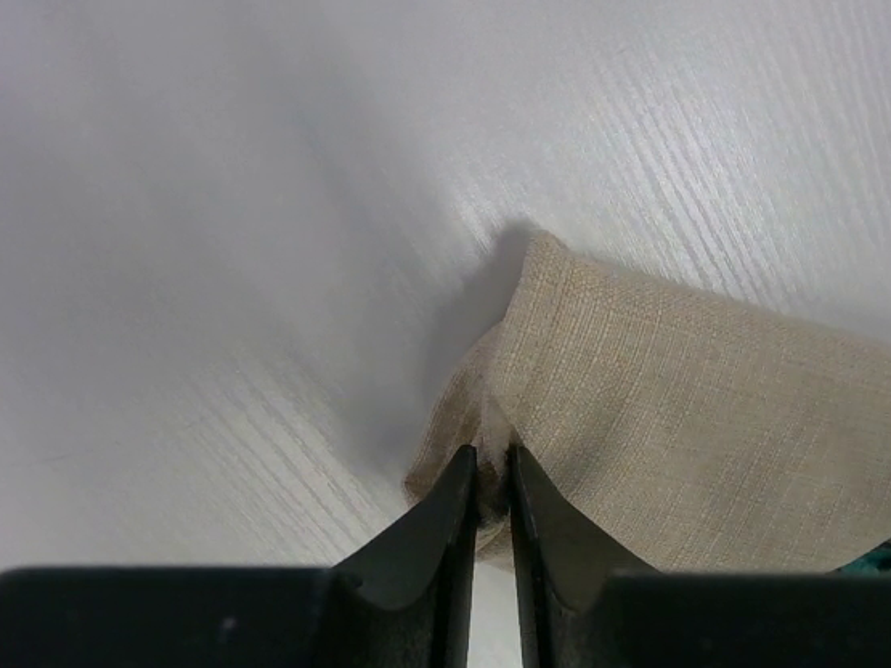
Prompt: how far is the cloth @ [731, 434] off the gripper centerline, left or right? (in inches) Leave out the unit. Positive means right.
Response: 2.4

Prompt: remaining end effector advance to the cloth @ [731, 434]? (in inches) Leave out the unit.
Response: 0.4

